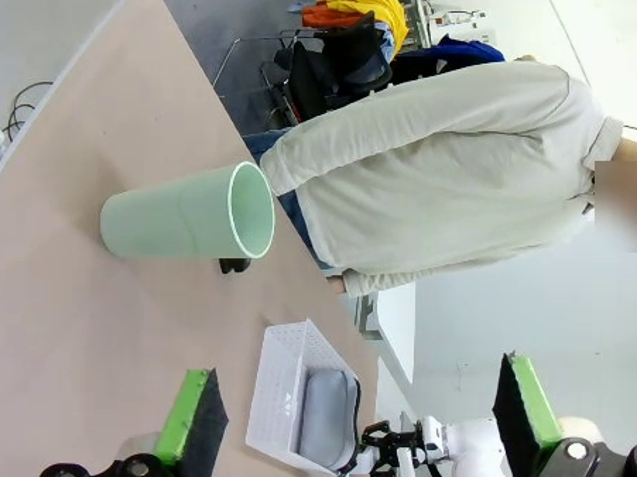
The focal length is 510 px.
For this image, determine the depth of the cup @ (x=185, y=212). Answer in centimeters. roughly 43.1 centimeters
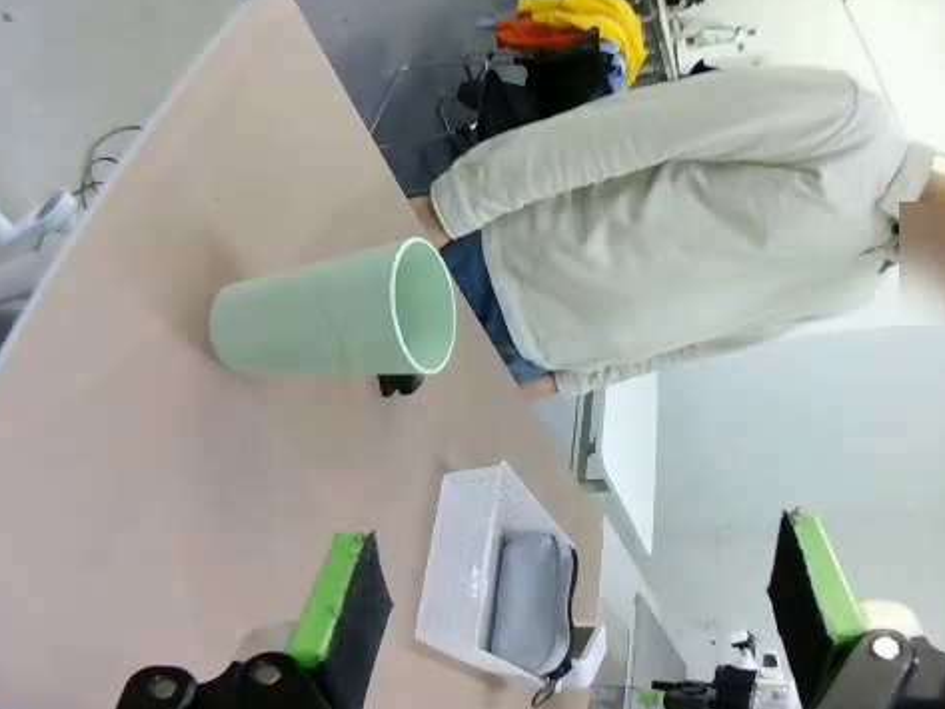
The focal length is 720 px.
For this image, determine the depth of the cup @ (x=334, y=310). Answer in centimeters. roughly 43.0 centimeters
